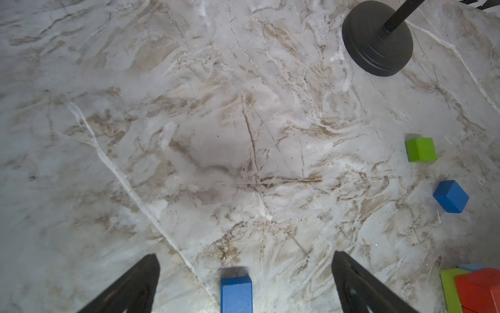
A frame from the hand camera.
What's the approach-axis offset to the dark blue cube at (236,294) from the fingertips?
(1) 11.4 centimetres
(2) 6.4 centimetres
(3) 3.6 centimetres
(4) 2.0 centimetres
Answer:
3
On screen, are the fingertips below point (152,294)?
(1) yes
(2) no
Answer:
2
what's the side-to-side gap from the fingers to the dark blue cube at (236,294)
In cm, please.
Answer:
0.8 centimetres to the left
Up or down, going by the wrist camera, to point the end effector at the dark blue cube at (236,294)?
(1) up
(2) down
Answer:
2
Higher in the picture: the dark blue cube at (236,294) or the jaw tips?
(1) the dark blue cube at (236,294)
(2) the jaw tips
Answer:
2
